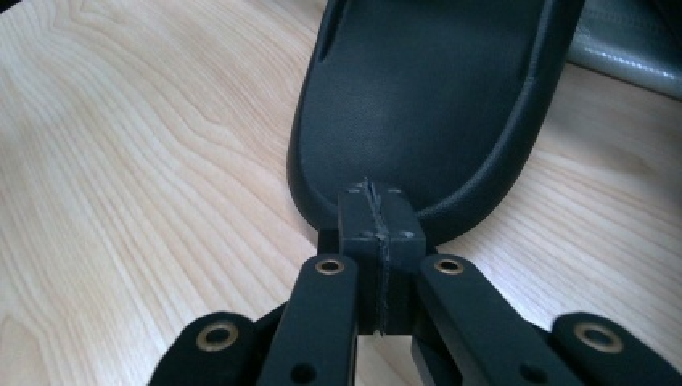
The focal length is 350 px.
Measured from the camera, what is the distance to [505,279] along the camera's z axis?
0.116m

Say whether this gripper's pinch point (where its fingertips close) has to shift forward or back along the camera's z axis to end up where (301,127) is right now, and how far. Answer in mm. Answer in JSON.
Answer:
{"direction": "forward", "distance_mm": 26}

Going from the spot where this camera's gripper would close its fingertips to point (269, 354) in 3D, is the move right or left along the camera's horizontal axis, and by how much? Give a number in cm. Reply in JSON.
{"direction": "left", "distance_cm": 1.9}

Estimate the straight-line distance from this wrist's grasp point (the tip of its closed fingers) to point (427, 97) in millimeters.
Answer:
45

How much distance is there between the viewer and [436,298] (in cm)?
6.4

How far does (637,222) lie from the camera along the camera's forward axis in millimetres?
115

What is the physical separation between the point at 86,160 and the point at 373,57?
6.68 inches

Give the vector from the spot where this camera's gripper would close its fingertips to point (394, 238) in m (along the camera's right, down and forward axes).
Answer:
(0.003, 0.003, -0.037)

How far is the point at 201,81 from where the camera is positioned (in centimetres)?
20.6

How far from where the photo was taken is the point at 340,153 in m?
0.125

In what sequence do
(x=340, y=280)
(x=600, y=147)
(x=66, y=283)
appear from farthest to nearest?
(x=66, y=283)
(x=600, y=147)
(x=340, y=280)

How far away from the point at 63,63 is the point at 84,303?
0.198m

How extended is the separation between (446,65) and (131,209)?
15.6cm

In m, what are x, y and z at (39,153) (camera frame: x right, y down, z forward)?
(-0.180, -0.023, 0.208)

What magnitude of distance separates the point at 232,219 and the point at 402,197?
3.44 inches

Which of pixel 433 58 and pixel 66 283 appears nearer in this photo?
pixel 433 58

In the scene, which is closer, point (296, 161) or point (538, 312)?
point (538, 312)

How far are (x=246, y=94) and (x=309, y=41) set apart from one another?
0.048 metres

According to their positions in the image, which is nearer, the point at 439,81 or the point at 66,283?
the point at 439,81

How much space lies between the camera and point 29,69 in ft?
0.851

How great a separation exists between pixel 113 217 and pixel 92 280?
31 millimetres

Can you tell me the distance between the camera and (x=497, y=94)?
4.18 inches

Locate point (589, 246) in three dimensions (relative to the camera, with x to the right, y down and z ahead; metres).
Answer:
(0.083, 0.018, 0.115)

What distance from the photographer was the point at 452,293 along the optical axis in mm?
64

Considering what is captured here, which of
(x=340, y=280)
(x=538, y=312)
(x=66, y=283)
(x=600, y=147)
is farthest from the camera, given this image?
(x=66, y=283)

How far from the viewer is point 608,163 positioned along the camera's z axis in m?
0.127

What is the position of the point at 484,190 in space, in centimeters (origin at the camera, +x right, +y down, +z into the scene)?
(4.0, -0.1, 9.7)
